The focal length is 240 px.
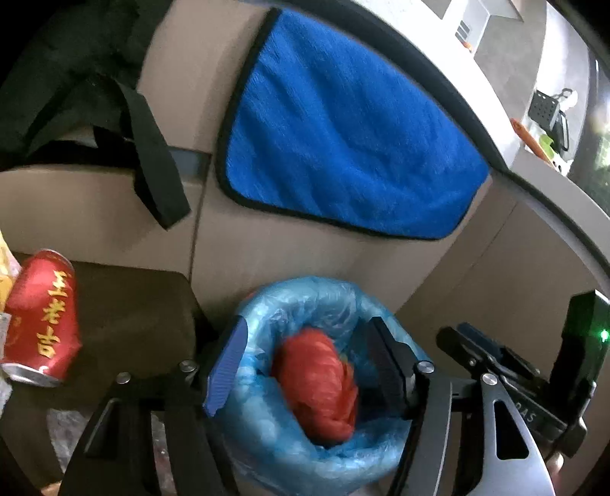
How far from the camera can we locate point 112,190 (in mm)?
143

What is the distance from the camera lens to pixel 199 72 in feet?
0.37

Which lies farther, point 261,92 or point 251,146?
point 251,146

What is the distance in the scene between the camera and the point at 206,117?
14.0 cm

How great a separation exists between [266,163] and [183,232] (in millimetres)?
101

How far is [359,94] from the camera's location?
150mm

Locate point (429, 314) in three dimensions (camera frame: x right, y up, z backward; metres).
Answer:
(0.244, -0.112, -0.408)

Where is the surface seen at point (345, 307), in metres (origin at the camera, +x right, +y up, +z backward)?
(0.051, -0.064, -0.291)

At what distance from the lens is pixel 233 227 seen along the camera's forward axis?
0.697ft

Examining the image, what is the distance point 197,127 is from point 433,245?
372 millimetres

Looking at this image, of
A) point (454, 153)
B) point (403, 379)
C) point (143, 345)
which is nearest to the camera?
point (403, 379)

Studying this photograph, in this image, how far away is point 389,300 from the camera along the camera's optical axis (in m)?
0.42

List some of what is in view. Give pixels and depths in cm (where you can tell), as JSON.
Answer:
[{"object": "blue bag", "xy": [305, 305], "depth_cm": 26.2}, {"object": "red wad", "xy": [317, 385]}, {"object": "brown stand", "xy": [134, 313], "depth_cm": 16.2}, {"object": "red can", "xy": [42, 317]}]

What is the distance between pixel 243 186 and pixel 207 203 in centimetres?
3.7

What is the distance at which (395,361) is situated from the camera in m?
0.08

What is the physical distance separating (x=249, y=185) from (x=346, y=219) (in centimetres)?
10.5

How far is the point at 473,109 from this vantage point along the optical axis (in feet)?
0.56

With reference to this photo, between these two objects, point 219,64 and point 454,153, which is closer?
point 219,64
